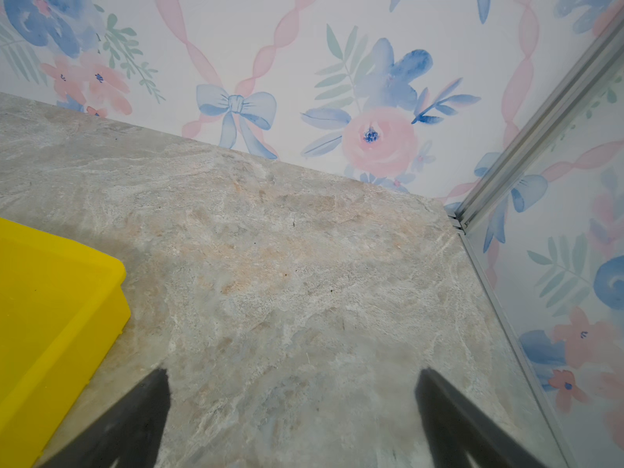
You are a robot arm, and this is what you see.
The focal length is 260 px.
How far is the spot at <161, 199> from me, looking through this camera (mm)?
373 mm, roughly.
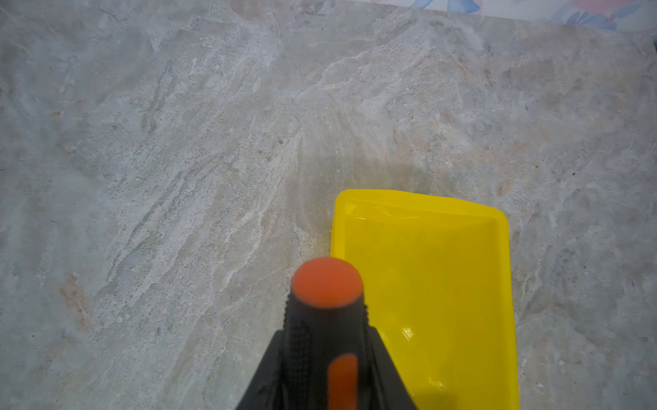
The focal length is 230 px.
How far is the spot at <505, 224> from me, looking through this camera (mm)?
233 mm, roughly.
